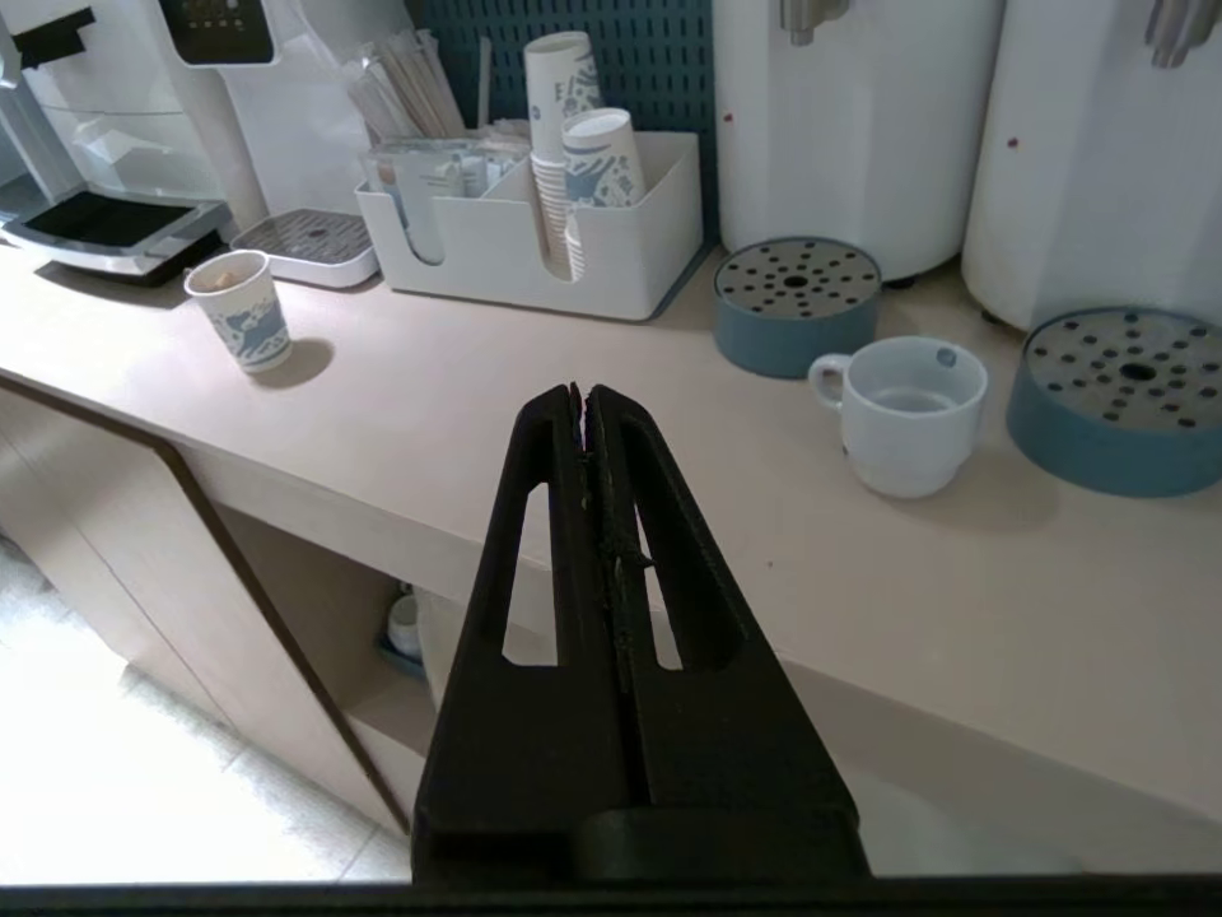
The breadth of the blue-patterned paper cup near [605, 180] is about 5.6 cm.
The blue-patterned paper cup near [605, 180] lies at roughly 63.4 cm from the camera.
